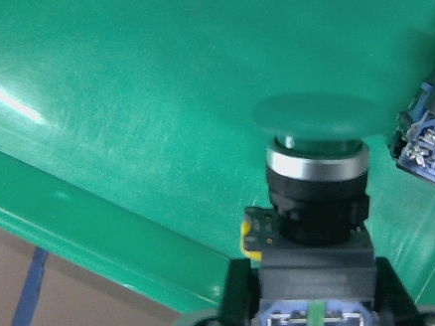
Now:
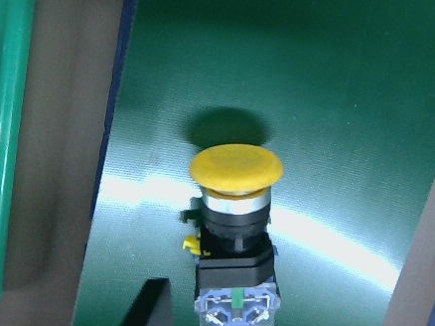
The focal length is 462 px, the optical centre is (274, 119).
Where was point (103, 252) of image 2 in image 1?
out of view
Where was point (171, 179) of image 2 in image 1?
out of view
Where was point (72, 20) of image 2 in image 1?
out of view
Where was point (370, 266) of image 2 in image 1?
out of view
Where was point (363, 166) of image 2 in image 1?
out of view
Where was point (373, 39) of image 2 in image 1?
out of view
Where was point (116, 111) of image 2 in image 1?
out of view
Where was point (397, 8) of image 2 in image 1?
out of view
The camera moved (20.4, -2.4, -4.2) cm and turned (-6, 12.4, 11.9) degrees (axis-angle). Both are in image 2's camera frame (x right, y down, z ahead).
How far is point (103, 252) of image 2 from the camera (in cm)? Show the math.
Match in image 1: out of view, so can't triangulate
Depth ≈ 21.3 cm
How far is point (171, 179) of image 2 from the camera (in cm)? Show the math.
Match in image 1: out of view, so can't triangulate
Depth ≈ 20.7 cm
